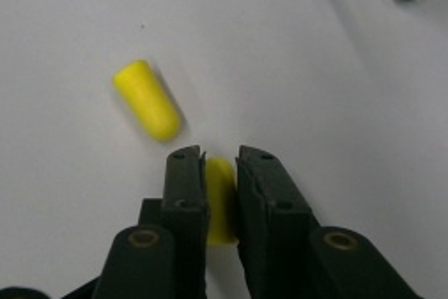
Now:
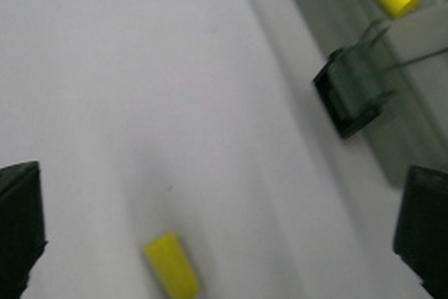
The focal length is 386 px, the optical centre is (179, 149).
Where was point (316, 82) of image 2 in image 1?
out of view
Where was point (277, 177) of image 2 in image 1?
[265, 4]
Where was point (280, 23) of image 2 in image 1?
out of view
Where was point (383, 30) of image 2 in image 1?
out of view
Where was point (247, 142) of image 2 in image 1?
out of view
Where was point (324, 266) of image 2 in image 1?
[324, 94]
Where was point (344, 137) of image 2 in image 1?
out of view
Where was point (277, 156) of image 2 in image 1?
out of view
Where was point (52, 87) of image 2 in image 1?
out of view
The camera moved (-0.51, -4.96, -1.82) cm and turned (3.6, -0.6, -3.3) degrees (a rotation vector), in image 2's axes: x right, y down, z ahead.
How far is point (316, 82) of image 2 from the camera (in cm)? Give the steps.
In image 1: out of view, so can't triangulate
Depth by eye: about 15.1 cm
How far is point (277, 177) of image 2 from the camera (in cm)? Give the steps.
In image 1: (265, 4)
Lens distortion: small
With the camera's turn undone = (265, 4) rotated by (-3.6, 0.6, 3.3) degrees = (275, 36)
Parallax in y = 36 - 177 = -141 px
Pixels from centre = 36 - 149 = -113 px
Depth = (focal length * move down - pixels from centre * move ahead) / parallax = (386 * (-4.96) - (-113) * (-1.82)) / (-141) = (-1914.56 - 205.66) / (-141) = -2120.22 / (-141) = 15.0 cm
